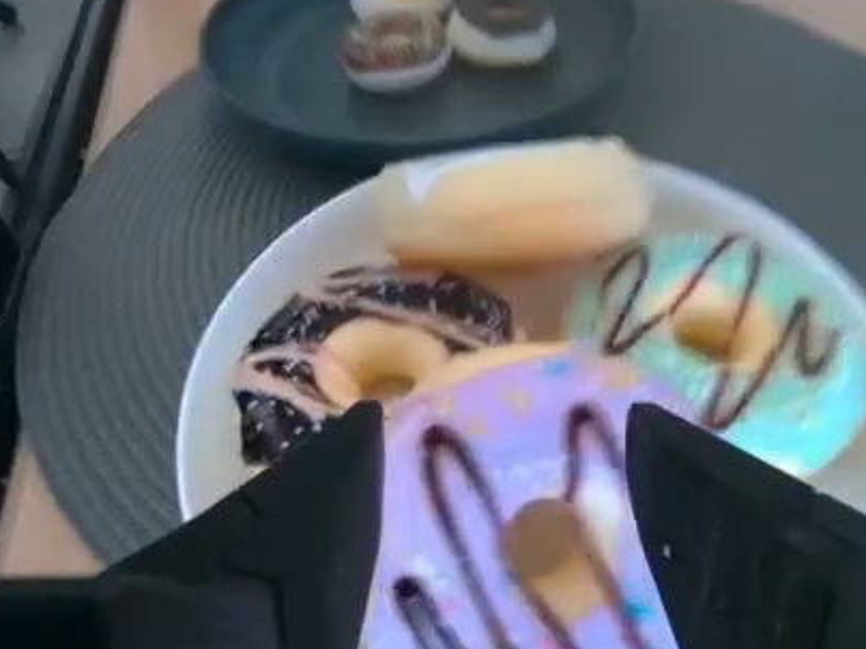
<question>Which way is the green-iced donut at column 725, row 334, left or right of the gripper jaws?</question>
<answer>Right</answer>
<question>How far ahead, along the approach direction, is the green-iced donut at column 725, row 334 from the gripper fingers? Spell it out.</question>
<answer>Eighty-six millimetres</answer>
